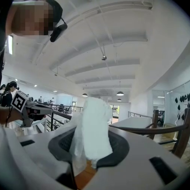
(1) How much is the distance from the surface at <45, 84> to the surface at <116, 83>?
Solution: Approximately 6.13 metres.
(2) Estimate the camera's range to the surface at <70, 79>.
Solution: Approximately 5.08 metres.
(3) which is nearer, the surface at <116, 83> or the surface at <130, 69>
Solution: The surface at <130, 69>.
(4) Please compute the straight-line distance between the surface at <142, 105> and the surface at <76, 83>.
Solution: Approximately 5.75 metres.
(5) i need the depth for the surface at <82, 60>
Solution: Approximately 2.81 metres.
(6) Depth of the surface at <142, 105> from the viewer?
Solution: Approximately 2.75 metres.
(7) What's the camera's distance to the surface at <76, 83>?
Solution: Approximately 5.49 metres.
(8) Compute the depth of the surface at <45, 84> in camera coordinates.
Solution: Approximately 3.45 metres.
